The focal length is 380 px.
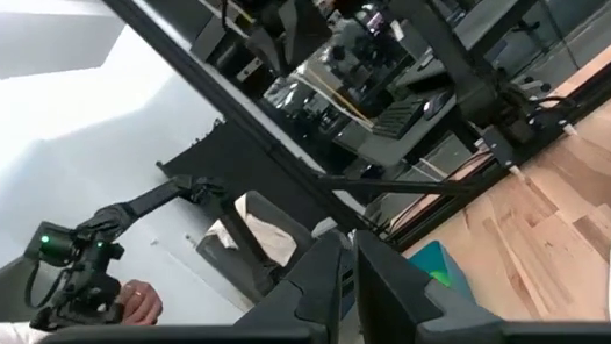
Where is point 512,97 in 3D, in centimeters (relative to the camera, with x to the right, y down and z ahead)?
(36.9, -13.3, 65.9)

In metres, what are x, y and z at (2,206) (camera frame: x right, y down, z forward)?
(-2.377, 0.271, 2.973)

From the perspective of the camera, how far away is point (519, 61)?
3286 mm

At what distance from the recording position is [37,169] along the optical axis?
9.523ft

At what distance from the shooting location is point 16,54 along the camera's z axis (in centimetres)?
289.5

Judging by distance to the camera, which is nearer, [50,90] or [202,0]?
[50,90]

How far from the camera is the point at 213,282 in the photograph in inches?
120.37

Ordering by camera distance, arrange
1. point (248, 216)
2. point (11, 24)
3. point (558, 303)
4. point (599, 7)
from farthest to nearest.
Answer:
1. point (599, 7)
2. point (11, 24)
3. point (248, 216)
4. point (558, 303)

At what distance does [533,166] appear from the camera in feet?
2.12

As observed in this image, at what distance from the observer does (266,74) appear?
47.5cm

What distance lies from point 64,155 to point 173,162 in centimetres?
83.4

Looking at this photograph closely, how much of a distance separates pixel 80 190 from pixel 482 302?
309.0cm

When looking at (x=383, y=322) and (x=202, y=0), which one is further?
(x=202, y=0)

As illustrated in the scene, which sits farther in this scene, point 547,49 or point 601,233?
point 547,49

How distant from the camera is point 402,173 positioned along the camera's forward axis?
1.17 meters

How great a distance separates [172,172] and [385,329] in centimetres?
350.0

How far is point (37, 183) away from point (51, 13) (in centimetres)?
128.8

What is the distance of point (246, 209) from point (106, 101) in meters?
2.25

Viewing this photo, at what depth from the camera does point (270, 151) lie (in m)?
0.77

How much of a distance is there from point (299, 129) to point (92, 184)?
6.291 feet

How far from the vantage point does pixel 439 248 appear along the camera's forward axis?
1.871ft

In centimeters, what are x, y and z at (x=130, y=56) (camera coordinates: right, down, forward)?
(-170.4, -112.6, 371.6)

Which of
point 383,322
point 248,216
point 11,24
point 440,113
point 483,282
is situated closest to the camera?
point 383,322
